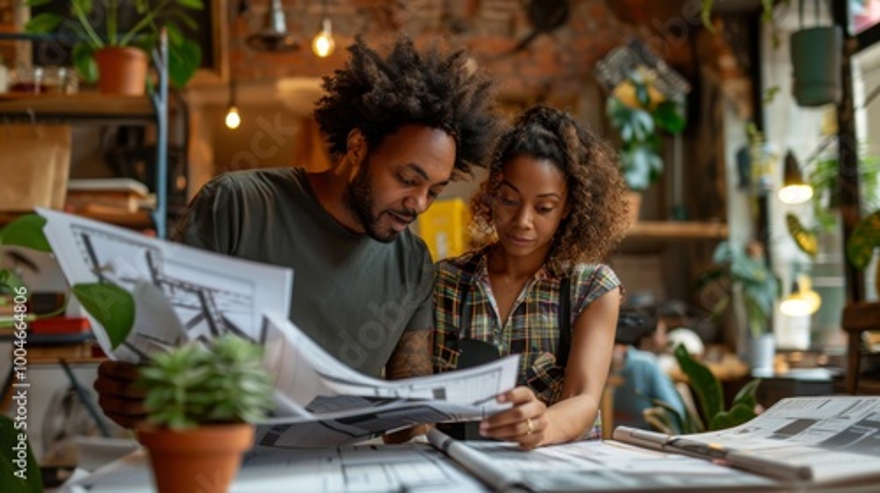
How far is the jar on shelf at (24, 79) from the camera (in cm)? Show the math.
Edges: (8, 79), (43, 79)
True span ≈ 10.9 cm
Span in the image = 43 - 8 = 35 px
Focal length ≈ 950 px
Depth = focal length * true span / span in the image = 950 * 10.9 / 35 = 295.9 cm
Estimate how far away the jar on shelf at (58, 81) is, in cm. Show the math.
Edges: (41, 80), (78, 80)
True span ≈ 12.0 cm
Span in the image = 78 - 41 = 37 px
Depth = focal length * true span / span in the image = 950 * 12.0 / 37 = 308.1 cm
